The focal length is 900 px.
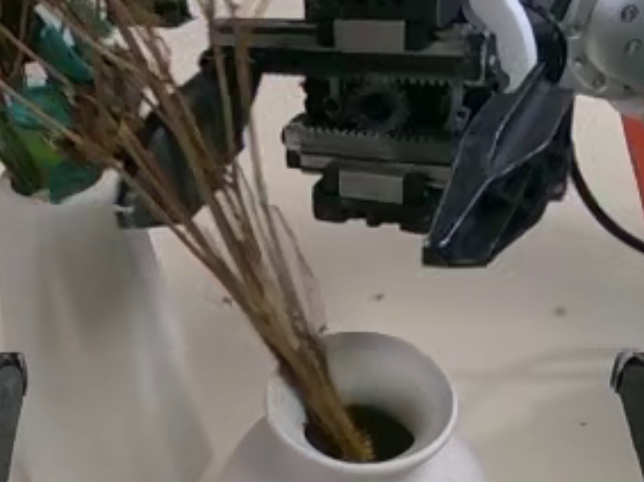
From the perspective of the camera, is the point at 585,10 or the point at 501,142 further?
the point at 585,10

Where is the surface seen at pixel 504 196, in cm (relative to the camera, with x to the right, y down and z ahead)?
(3.8, -0.9, 19.4)

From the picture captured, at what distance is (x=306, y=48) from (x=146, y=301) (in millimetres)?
101

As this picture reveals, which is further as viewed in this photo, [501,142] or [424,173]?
[424,173]

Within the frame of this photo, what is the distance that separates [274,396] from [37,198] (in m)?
0.102

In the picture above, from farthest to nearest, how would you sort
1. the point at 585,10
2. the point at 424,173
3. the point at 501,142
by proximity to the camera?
1. the point at 585,10
2. the point at 424,173
3. the point at 501,142

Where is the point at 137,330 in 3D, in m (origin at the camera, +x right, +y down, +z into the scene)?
(-0.061, 0.030, 0.288)

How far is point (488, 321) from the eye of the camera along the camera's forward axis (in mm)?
428

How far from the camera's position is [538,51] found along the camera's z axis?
243 millimetres

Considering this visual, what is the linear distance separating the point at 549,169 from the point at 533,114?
14 mm

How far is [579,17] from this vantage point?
12.72 inches

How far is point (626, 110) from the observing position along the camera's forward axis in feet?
1.172

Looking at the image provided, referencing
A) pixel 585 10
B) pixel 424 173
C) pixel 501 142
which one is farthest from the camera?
pixel 585 10

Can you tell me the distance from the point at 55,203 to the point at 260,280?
0.294 feet

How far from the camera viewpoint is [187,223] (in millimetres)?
203

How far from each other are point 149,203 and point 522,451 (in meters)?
0.215

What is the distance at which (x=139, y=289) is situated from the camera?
285 millimetres

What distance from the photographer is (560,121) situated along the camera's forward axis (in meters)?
0.218

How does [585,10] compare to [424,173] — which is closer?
[424,173]

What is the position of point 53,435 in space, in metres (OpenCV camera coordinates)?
(-0.092, 0.067, 0.296)

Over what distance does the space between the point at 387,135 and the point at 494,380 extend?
192 mm

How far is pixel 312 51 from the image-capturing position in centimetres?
23.7

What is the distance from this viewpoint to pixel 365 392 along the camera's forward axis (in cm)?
22.8
